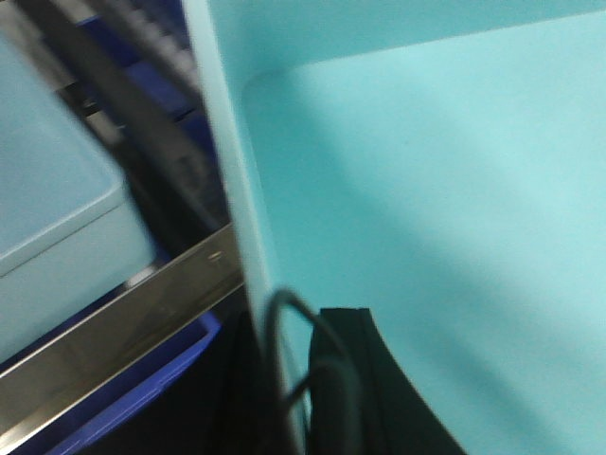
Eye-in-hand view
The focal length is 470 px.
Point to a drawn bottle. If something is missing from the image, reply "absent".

absent

What's the range from the camera to the steel rail at [123, 321] in cm? Digits only. If something is missing from the image, reply "absent".

32.5

